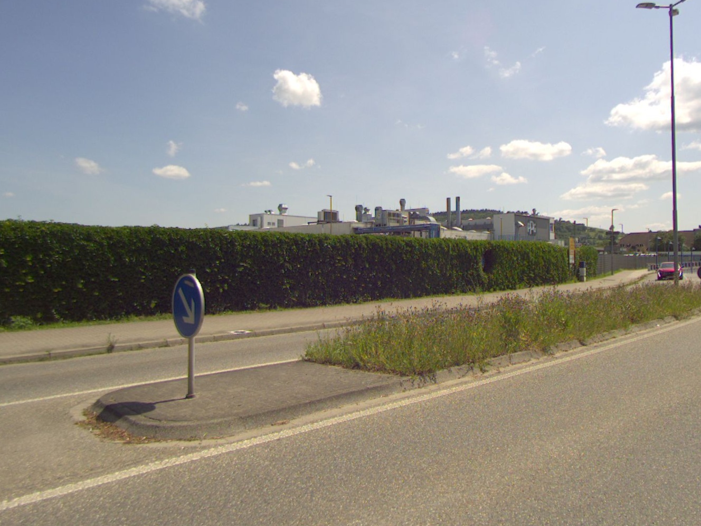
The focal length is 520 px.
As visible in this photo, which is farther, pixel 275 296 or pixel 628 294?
pixel 275 296

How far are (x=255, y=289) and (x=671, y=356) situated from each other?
37.2 ft

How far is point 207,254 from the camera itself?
14.9 m

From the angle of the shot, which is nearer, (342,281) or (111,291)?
(111,291)

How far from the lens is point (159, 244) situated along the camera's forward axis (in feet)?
45.9

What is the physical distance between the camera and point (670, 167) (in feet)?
58.7

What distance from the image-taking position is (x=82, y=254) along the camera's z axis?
42.1 ft

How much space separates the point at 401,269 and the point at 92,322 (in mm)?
11525

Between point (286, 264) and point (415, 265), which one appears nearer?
point (286, 264)

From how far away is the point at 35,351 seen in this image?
9.07 metres

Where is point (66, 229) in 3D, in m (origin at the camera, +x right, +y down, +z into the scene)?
(-6.80, -0.77, 12.70)

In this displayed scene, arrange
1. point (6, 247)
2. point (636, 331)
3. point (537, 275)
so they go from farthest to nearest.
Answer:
1. point (537, 275)
2. point (6, 247)
3. point (636, 331)

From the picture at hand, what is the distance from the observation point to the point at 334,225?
73254 mm

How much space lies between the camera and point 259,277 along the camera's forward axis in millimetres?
16024

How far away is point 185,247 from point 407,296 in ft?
29.1

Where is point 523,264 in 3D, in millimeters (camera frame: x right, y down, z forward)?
(9690, 63, 28699)

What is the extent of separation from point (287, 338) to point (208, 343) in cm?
156

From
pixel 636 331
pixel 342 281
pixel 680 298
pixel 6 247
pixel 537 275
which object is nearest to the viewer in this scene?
pixel 636 331

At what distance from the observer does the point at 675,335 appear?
383 inches

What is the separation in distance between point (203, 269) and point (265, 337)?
15.0ft

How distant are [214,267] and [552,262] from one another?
23.7 m

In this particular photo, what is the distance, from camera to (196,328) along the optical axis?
5.04 meters

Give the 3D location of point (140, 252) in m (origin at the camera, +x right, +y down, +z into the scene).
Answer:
(-5.45, -0.26, 13.67)
